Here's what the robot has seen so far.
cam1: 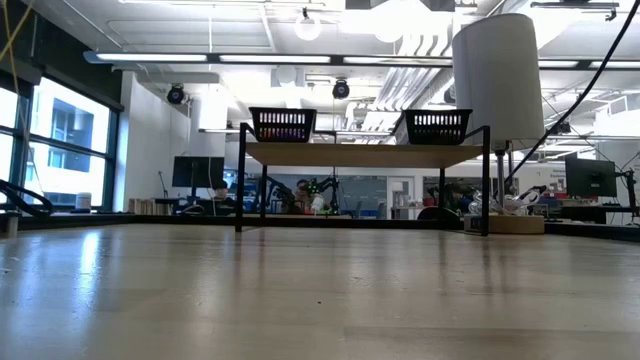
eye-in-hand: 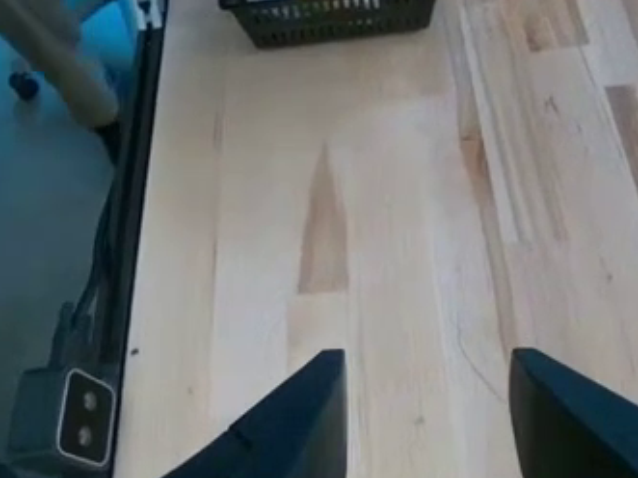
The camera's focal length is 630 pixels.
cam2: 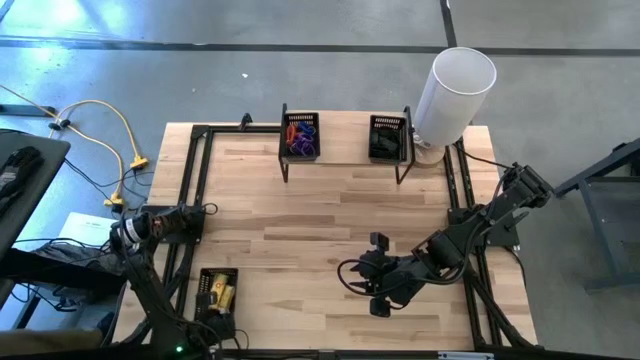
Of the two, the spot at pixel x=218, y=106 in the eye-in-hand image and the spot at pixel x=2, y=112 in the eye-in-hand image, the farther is the spot at pixel x=2, y=112 in the eye-in-hand image.
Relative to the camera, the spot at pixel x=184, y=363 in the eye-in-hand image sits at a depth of 14.4 in.
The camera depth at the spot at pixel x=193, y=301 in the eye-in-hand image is 15.2 in.
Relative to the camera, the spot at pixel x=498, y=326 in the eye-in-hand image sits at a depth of 13.6 in.
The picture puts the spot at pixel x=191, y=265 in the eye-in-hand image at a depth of 15.7 in.
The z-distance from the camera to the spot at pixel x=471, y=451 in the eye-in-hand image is 12.4 in.
